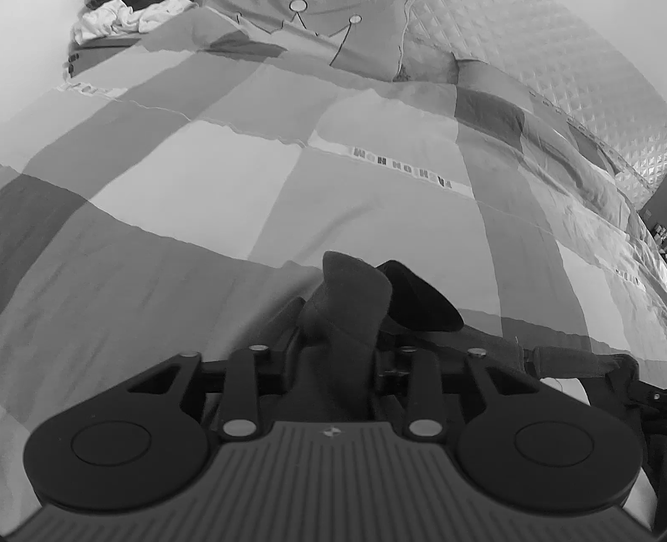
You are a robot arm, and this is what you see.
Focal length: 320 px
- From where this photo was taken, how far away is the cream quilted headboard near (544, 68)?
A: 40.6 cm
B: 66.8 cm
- B
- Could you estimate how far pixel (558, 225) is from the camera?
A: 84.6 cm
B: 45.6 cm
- B
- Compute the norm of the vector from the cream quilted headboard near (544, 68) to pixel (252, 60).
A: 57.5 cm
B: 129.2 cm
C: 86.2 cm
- C
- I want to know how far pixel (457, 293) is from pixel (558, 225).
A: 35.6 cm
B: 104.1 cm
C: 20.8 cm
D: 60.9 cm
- A
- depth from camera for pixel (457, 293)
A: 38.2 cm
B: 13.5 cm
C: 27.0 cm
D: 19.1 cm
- C
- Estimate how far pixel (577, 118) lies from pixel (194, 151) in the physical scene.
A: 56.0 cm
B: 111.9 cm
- B
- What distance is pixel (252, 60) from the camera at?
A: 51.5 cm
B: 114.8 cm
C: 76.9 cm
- A
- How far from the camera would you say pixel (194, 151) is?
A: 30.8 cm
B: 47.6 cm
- A
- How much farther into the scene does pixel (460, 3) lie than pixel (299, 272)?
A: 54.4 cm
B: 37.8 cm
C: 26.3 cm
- B
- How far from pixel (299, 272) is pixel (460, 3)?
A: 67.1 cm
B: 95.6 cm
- B
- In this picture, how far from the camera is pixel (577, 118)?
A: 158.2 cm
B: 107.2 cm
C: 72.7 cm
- C
